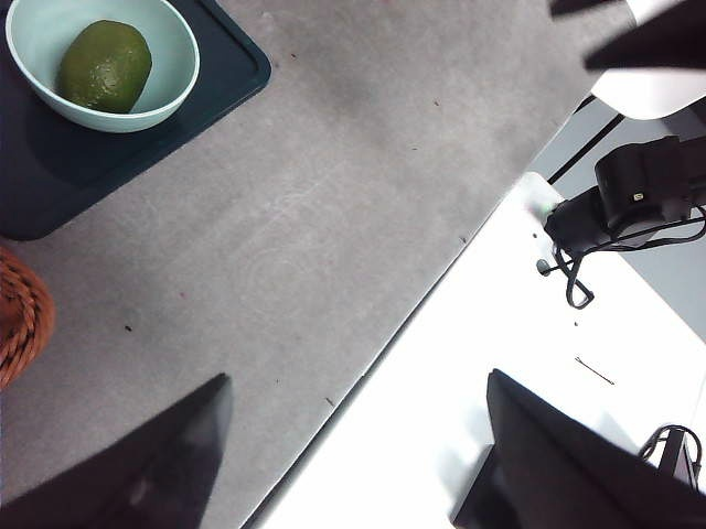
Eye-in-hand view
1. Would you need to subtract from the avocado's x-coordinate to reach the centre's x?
No.
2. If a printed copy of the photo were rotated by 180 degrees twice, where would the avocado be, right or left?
Left.
